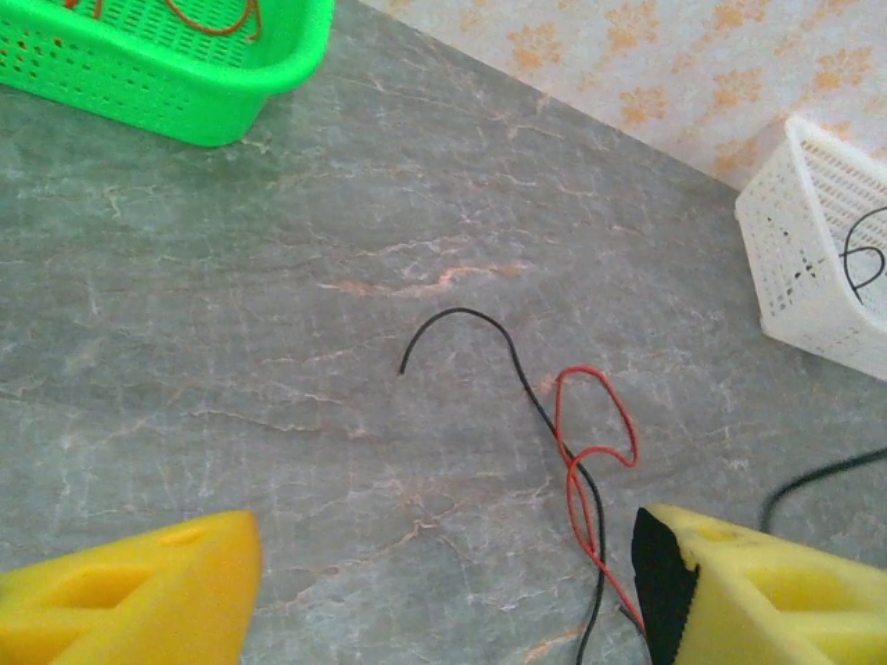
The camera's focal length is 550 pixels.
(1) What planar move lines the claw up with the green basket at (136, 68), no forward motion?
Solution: Move 167 mm left and 74 mm up to align with the green basket.
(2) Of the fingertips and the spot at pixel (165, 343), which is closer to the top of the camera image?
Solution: The spot at pixel (165, 343) is closer to the top edge than the fingertips.
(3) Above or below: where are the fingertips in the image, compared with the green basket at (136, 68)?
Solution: In the image, the fingertips are below the green basket at (136, 68).
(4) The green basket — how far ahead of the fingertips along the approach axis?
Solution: That'd be 252 mm.
